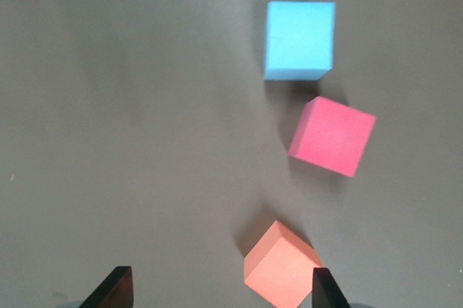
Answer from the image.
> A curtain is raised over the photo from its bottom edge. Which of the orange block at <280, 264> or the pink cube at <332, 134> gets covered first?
The orange block.
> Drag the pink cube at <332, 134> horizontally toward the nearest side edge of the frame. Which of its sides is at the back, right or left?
Left.
